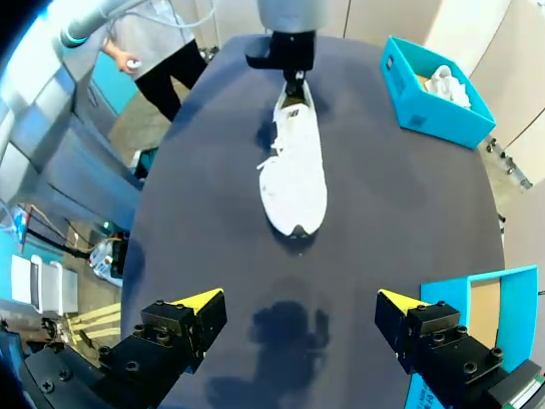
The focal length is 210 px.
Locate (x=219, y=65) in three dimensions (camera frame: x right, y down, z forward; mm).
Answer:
(-213, -516, 650)

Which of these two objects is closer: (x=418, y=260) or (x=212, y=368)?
(x=212, y=368)

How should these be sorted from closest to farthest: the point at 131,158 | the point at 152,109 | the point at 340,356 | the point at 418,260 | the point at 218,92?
the point at 340,356 < the point at 418,260 < the point at 218,92 < the point at 131,158 < the point at 152,109

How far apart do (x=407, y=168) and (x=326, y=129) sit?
0.218 m

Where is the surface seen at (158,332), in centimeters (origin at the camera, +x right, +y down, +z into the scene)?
(-4.9, 5.0, 6.6)

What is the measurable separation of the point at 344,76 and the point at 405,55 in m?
0.295

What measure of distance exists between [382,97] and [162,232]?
69.2 cm

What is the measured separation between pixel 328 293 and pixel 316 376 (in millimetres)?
165

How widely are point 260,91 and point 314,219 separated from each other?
1.458 ft

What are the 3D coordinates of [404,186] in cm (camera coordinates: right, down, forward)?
(29.0, -4.3, 40.4)

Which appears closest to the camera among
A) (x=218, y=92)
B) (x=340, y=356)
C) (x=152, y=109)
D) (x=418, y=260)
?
(x=340, y=356)

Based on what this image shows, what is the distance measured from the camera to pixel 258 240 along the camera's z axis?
0.391 m

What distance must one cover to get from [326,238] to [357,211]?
0.085 meters

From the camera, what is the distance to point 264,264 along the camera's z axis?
372 millimetres

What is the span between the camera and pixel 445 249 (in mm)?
338

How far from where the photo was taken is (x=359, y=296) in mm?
331

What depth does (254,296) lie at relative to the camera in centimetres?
35.1

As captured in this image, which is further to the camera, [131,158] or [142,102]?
[142,102]

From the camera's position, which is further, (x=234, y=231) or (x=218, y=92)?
(x=218, y=92)

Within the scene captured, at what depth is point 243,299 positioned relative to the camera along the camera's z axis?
0.351 metres

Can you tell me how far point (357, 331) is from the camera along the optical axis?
1.004ft

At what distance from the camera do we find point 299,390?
0.892 ft

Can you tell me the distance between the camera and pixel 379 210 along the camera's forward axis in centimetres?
38.9
